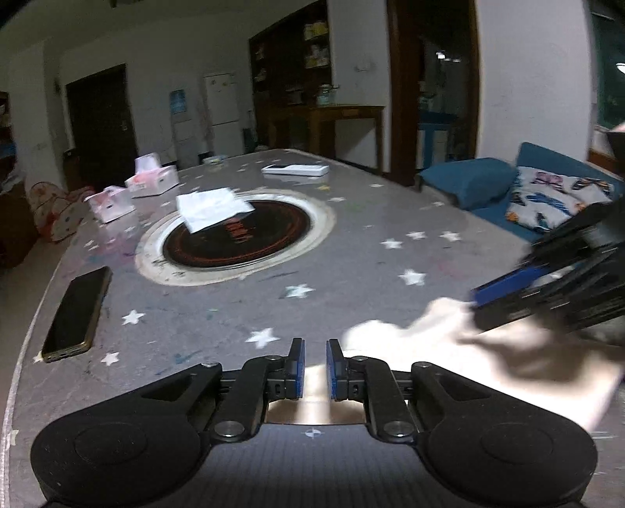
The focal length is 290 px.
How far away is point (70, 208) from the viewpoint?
2.25 metres

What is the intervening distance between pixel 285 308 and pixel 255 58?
5.07 m

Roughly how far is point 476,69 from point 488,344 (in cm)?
205.4

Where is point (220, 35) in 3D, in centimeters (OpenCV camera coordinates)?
(-153.5, -389.2, 333.0)

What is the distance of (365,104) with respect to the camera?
93.70 inches

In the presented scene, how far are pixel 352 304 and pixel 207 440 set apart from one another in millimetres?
224

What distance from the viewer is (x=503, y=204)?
1.27 meters

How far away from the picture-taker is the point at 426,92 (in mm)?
2955

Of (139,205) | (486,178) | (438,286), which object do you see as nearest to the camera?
(438,286)

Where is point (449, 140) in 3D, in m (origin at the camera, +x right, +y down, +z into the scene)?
(1.636, -1.635, 2.983)

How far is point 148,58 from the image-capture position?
2.97 m

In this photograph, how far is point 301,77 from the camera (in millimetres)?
3085

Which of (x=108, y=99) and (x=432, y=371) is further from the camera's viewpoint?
(x=108, y=99)

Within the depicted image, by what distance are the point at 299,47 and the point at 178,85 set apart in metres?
2.03

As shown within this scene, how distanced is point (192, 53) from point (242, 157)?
4268mm

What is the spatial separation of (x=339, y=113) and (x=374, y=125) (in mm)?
509

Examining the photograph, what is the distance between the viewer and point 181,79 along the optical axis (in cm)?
344.0

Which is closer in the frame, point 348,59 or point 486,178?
point 486,178

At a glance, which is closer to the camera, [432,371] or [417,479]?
[417,479]

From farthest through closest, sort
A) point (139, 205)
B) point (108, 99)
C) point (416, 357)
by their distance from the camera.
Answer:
point (108, 99) → point (139, 205) → point (416, 357)

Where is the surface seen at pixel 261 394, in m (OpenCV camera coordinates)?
(-0.015, 0.035, 0.078)

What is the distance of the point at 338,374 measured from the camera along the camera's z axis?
0.10 metres

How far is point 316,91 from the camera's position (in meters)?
2.96
